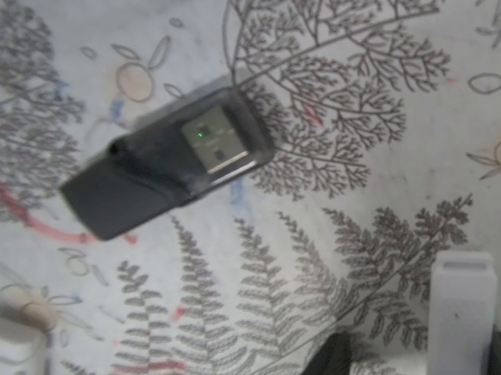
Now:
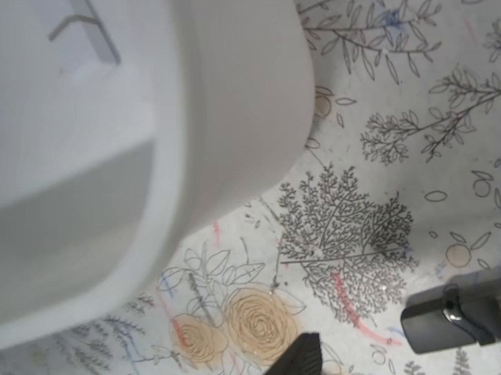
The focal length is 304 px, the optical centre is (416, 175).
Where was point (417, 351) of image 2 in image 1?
[105, 238]
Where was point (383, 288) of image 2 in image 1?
[45, 155]
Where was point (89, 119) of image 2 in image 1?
out of view
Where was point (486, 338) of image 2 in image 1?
[180, 192]
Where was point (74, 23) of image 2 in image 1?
out of view
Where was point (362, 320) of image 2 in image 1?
[34, 213]
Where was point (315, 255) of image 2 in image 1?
out of view
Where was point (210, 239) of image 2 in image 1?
out of view
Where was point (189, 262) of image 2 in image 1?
out of view
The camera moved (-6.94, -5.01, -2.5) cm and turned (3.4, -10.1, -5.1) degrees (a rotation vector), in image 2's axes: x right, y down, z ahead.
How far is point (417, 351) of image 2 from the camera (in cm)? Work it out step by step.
In image 1: (105, 238)
Lens distortion: small, but non-square pixels can throw off triangulation
Estimated depth ~ 11.8 cm
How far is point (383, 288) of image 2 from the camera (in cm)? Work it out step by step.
In image 1: (45, 155)
Lens distortion: small, but non-square pixels can throw off triangulation
Estimated depth ~ 12.2 cm
